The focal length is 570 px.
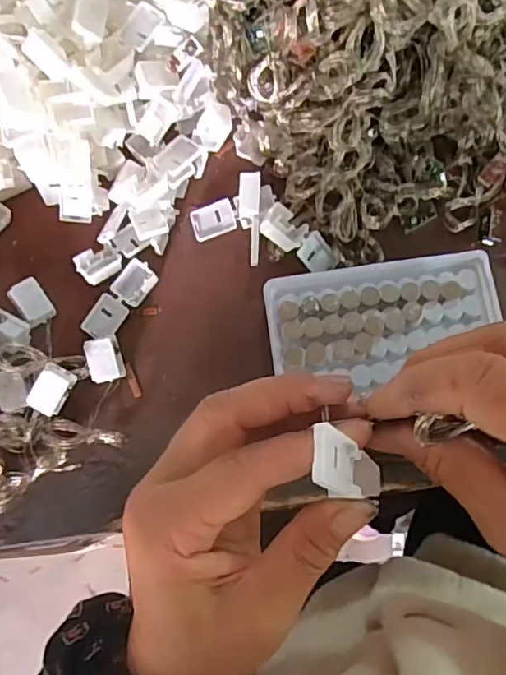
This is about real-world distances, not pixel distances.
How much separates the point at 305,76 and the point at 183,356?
0.177m

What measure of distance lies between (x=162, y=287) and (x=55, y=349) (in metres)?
0.078

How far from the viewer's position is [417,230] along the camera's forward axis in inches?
14.23

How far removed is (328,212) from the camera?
351 millimetres

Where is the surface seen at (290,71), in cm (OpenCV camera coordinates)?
(2.1, -15.1, 33.1)

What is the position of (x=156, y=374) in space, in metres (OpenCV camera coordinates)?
(-0.060, 0.023, 0.353)

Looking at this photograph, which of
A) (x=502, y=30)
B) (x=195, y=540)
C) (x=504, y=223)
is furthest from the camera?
(x=504, y=223)

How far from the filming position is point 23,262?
373 mm

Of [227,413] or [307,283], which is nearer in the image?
[227,413]

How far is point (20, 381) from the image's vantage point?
13.43 inches

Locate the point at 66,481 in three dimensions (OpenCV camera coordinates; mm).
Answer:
(-112, 87, 339)

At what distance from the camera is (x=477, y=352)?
17.3 cm

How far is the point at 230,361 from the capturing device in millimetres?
355

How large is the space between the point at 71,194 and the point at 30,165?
2.8cm

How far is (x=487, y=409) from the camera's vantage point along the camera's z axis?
0.547 feet

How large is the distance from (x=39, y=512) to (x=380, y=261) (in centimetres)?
25.8

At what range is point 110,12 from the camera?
352 mm

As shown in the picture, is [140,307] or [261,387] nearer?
[261,387]

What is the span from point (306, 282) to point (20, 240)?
192 millimetres

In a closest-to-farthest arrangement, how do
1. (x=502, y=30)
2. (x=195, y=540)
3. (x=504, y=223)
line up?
(x=195, y=540) → (x=502, y=30) → (x=504, y=223)

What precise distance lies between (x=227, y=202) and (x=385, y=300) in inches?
4.68

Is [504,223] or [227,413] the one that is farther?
[504,223]

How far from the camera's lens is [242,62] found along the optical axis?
0.334m
